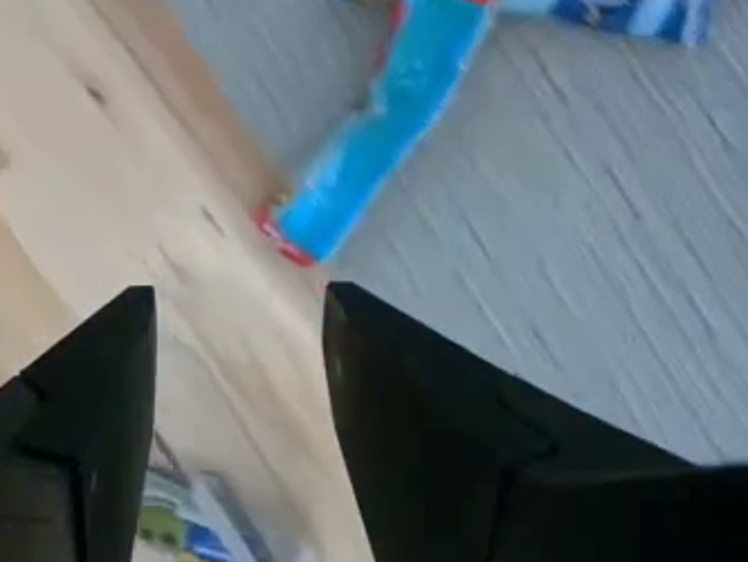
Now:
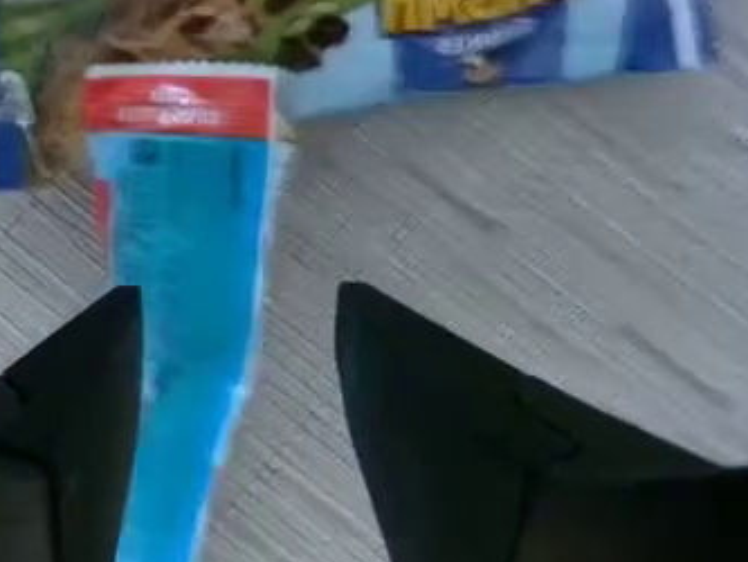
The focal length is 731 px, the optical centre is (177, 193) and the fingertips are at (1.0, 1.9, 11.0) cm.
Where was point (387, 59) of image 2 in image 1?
out of view
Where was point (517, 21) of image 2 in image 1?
out of view
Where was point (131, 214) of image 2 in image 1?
[410, 21]
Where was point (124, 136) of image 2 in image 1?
out of view
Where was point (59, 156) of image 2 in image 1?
out of view
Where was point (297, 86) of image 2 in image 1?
out of view
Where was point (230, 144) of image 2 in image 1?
[472, 7]
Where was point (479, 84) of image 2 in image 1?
[588, 23]
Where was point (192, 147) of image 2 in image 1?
[451, 2]
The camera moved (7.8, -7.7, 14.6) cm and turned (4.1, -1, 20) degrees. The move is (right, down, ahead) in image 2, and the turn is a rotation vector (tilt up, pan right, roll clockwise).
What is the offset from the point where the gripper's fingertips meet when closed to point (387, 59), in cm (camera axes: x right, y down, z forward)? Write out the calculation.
In image 1: out of view, so can't triangulate
Depth by eye ≈ 13.4 cm
Right of the camera = (x - centre x) × depth / focal length = (387 - 177) × 13.4 / 731 = 3.8 cm
Down from the camera = (y - centre y) × depth / focal length = (59 - 193) × 13.4 / 731 = -2.5 cm
From the fingertips = (right, down, depth) - fingertips = (3.8, -2.5, 13.4) - (1.0, 1.9, 11.0) = (2.8, -4.4, 2.4) cm
Between the fingers? no
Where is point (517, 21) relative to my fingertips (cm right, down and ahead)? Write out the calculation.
In image 1: out of view, so can't triangulate
Depth by eye ≈ 12.7 cm
Right of the camera = (x - centre x) × depth / focal length = (517 - 177) × 12.7 / 731 = 5.9 cm
Down from the camera = (y - centre y) × depth / focal length = (21 - 193) × 12.7 / 731 = -3.0 cm
From the fingertips = (right, down, depth) - fingertips = (5.9, -3.0, 12.7) - (1.0, 1.9, 11.0) = (4.9, -4.9, 1.7) cm
Between the fingers? no
